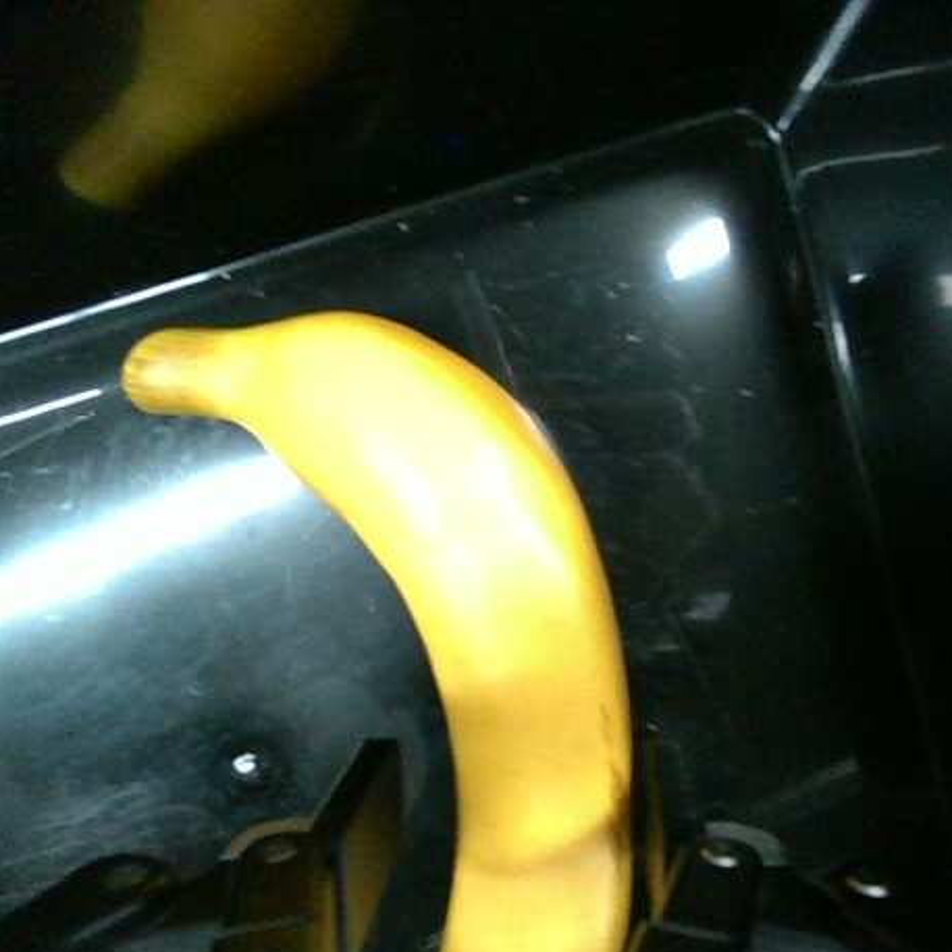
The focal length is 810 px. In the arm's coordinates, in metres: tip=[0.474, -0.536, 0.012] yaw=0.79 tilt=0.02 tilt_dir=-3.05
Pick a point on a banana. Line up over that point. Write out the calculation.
Banana: at (404, 435)
Going straight down, the gripper lands at: (519, 812)
Error right in the picture ≈ -0.015 m
Error up in the picture ≈ 0.076 m
Picture right, in the arm's axes = (cos(yaw), sin(yaw)) = (cos(0.79), sin(0.79)) = (0.704, 0.710)
Picture up, in the arm's axes = (-sin(yaw), cos(yaw)) = (-0.710, 0.704)
Move = error right · picture right + error up · picture up = -0.015 · (0.704, 0.710) + 0.076 · (-0.710, 0.704) = (-0.065, 0.043) m
Target = tip + move = (0.474, -0.536) + (-0.065, 0.043) = (0.409, -0.493) m
Distance to move = √((-0.065)² + 0.043²) = 0.078 m
Lined up already (within 0.02 m)? 0.078 ≥ 0.02, so no
